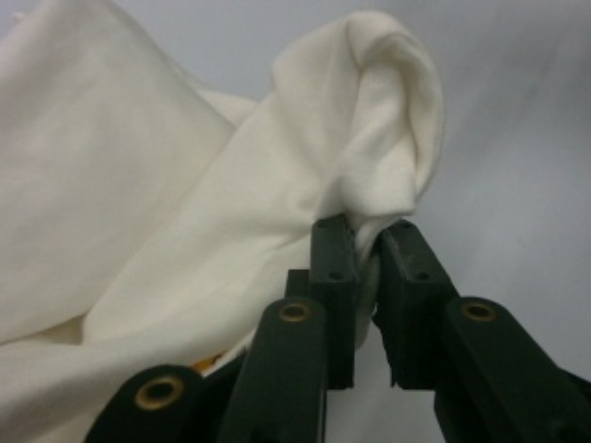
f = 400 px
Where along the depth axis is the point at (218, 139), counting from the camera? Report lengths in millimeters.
The camera is 171 millimetres from the point at (218, 139).
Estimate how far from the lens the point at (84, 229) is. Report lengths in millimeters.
150 millimetres from the camera.
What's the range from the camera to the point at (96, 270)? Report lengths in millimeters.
The point at (96, 270) sits about 148 millimetres away.
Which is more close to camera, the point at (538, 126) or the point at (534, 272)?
The point at (534, 272).
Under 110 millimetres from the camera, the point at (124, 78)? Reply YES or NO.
NO
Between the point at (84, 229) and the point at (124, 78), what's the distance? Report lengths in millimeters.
It comes to 62 millimetres.
